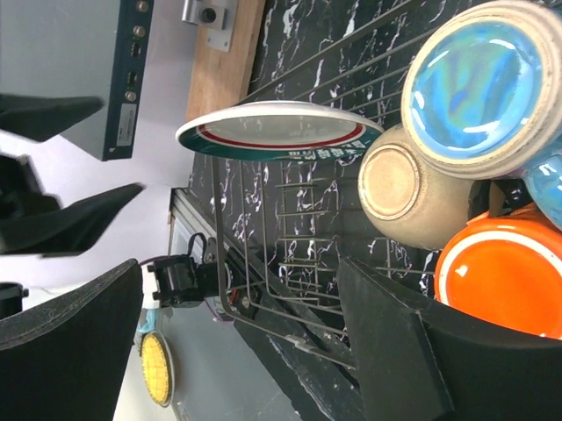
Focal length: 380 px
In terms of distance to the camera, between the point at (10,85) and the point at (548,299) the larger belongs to the point at (10,85).
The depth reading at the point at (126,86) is 40 cm.
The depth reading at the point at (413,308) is 9 cm.
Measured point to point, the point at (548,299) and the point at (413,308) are 14 cm apart.
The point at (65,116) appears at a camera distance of 31 cm.
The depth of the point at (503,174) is 19 cm.
